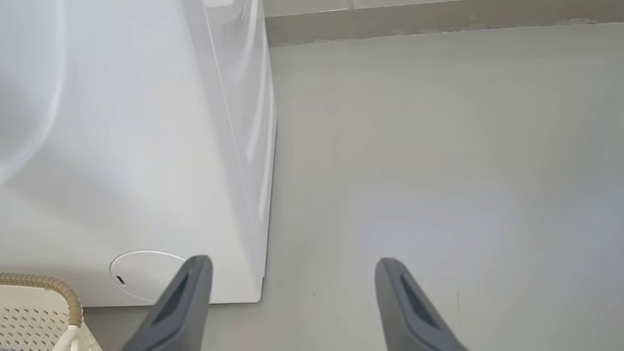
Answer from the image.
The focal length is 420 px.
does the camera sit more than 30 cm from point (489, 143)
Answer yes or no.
yes

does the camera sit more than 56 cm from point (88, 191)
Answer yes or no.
no

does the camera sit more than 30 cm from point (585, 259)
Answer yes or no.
yes

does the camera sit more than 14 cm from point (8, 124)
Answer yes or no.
yes

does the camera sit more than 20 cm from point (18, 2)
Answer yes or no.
yes

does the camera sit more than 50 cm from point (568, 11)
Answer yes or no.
yes

